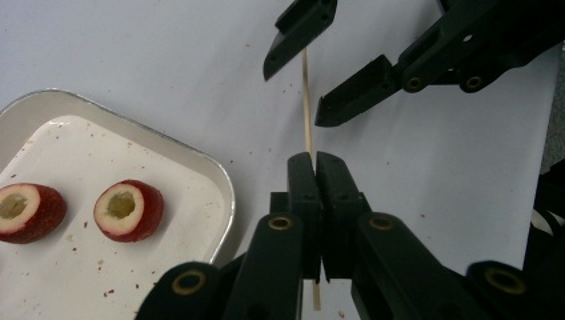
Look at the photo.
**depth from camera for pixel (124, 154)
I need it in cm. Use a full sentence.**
Looking through the camera, pixel (124, 154) is about 16.9cm away.

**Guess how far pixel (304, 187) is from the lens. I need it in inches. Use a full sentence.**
The distance between the lens and pixel (304, 187) is 3.2in.

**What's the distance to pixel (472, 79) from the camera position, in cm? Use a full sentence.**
The estimated depth of pixel (472, 79) from the camera is 11.7cm.

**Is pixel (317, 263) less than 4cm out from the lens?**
No.

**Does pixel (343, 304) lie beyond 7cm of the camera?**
Yes.

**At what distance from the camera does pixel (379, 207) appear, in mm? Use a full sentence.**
From the lens, pixel (379, 207) is about 155mm away.

